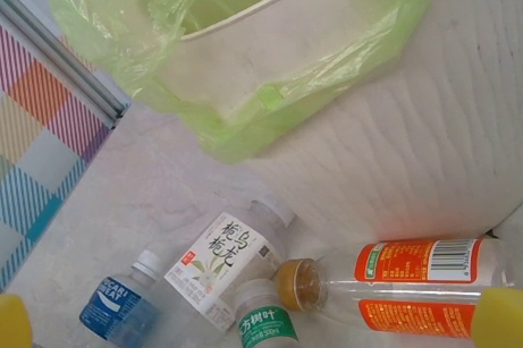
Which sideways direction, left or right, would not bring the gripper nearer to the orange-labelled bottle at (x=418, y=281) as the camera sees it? Left.
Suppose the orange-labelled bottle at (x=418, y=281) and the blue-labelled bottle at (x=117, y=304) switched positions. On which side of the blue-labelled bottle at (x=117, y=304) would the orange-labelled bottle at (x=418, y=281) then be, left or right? Left.
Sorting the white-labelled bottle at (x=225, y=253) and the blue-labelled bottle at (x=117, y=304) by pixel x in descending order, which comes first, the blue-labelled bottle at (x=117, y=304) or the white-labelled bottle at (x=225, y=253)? The white-labelled bottle.
